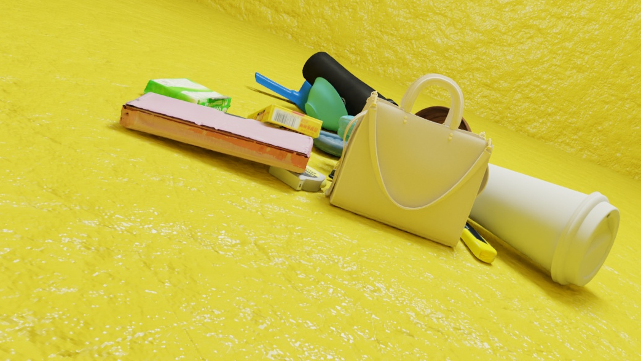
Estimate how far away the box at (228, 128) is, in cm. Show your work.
Opposite edges: (122, 106), (310, 155)
Physical size across the line of sight ≈ 24.7 cm
Apparent size = sqrt((310 - 122)^2 + (155 - 106)^2) = 194 px
Focal length ≈ 560 px
Distance = focal length * physical size / apparent size = 560 * 24.7 / 194 = 71.3 cm
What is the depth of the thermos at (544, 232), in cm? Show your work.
Opposite edges: (477, 197), (610, 250)
Physical size across the line of sight ≈ 20.3 cm
Apparent size = sqrt((610 - 477)^2 + (250 - 197)^2) = 143 px
Distance = focal length * physical size / apparent size = 560 * 20.3 / 143 = 79.5 cm
